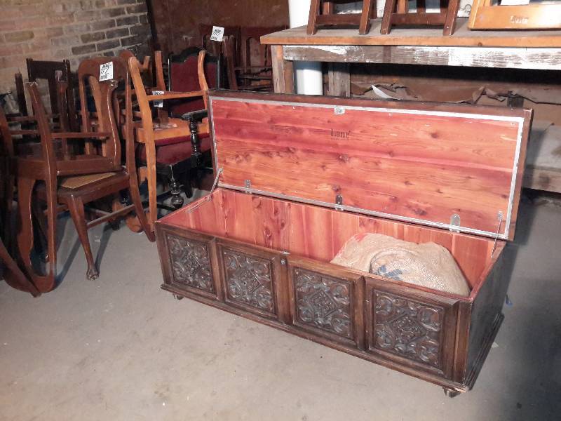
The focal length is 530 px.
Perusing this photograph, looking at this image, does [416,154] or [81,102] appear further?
[81,102]

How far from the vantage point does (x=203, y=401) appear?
178cm

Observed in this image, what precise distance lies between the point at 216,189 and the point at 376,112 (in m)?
0.89

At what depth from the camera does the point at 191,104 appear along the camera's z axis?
11.5ft

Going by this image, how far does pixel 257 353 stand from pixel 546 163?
145 centimetres

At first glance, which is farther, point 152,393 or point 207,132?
point 207,132

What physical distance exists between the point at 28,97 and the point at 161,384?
3.37 metres

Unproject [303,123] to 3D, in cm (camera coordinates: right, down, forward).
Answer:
(9, -35, 211)

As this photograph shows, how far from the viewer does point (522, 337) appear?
1983 mm

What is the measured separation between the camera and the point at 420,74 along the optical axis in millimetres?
3334

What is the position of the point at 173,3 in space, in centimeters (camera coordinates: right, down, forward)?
(-108, -209, 532)

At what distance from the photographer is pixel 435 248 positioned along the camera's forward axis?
6.19ft

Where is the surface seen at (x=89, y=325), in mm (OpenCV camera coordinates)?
(-808, 488, 2227)

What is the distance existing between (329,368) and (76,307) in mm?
1205

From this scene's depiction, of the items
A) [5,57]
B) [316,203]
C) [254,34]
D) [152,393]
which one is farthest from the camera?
[254,34]

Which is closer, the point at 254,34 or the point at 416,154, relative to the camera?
the point at 416,154

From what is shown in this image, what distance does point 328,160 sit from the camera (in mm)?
2113

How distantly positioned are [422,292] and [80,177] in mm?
1835

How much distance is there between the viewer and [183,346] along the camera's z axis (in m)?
2.06

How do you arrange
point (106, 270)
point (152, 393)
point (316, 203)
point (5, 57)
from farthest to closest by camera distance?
point (5, 57)
point (106, 270)
point (316, 203)
point (152, 393)

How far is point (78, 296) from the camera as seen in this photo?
2455 millimetres

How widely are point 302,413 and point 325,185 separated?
2.94ft

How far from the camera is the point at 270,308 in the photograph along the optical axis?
196 centimetres
